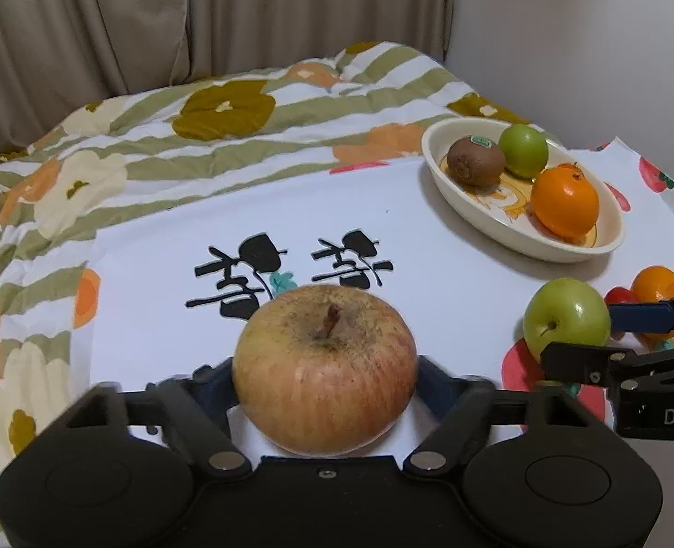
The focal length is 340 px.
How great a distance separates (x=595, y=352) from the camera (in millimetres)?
111

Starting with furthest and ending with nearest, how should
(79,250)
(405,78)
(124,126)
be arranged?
1. (405,78)
2. (124,126)
3. (79,250)

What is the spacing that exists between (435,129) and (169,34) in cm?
92.8

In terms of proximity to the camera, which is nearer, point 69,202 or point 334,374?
point 334,374

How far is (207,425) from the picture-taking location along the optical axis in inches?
2.86

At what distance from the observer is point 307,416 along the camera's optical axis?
98 millimetres

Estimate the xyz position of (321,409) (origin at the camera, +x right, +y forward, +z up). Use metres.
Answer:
(-0.005, 0.098, -0.041)

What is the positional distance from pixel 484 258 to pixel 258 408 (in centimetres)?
18.4

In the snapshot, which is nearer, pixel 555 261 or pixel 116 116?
pixel 555 261

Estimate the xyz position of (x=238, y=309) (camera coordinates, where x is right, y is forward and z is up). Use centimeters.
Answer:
(-5.7, 19.1, -2.0)

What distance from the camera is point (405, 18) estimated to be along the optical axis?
1081 mm

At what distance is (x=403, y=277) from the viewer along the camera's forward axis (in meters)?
0.211

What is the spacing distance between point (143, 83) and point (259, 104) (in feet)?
1.663

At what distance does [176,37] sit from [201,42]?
0.126 metres

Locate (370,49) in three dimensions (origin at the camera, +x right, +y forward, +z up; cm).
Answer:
(11.3, 93.6, 73.4)

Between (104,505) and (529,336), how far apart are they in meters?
0.190

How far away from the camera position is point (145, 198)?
55.3cm

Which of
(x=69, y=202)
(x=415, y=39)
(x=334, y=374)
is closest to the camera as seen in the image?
(x=334, y=374)

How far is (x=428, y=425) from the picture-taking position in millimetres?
150

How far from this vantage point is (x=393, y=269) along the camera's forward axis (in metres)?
0.215

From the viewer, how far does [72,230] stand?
502 millimetres

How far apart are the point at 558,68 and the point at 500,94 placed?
300mm

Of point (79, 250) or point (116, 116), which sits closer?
point (79, 250)
